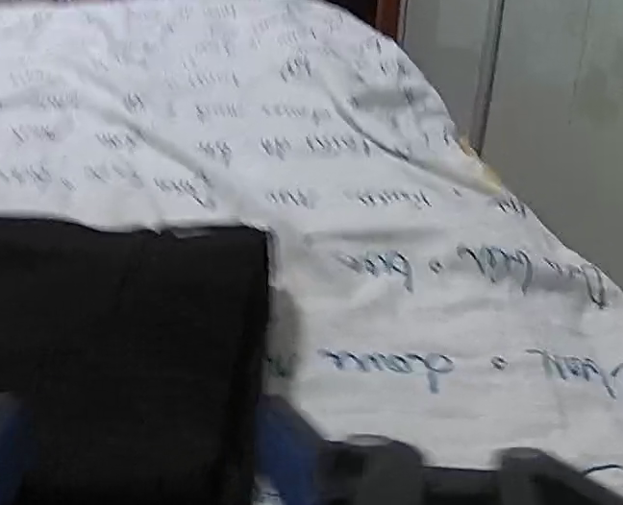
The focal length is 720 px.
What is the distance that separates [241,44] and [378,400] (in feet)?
1.491

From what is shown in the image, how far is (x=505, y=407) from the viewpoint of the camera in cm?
24.1

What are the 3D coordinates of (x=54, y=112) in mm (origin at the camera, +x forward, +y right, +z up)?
(460, -173, 97)

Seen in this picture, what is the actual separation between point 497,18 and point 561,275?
86.1 cm

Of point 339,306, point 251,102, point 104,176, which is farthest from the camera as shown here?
point 251,102

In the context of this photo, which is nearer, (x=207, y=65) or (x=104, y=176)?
(x=104, y=176)

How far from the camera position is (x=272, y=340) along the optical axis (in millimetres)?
263

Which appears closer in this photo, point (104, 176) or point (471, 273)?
point (471, 273)

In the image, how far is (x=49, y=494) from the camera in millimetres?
138

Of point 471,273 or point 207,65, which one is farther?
point 207,65

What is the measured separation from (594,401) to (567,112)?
680 mm

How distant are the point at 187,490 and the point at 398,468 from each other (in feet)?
0.218

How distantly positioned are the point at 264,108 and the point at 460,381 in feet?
0.905

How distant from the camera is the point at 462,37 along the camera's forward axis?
126.4cm

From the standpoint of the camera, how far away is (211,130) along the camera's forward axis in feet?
1.429

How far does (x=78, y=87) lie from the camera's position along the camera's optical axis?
1.654 ft

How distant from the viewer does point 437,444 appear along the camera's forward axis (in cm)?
22.1

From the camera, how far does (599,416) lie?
9.34 inches

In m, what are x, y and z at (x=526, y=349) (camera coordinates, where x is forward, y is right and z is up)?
(0.273, 0.086, -0.038)

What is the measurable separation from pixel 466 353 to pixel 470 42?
105.8 centimetres

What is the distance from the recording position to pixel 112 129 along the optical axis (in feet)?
1.427

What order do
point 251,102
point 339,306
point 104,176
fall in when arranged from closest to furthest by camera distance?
point 339,306, point 104,176, point 251,102

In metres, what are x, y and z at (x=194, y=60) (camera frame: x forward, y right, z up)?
(0.574, -0.093, 0.159)
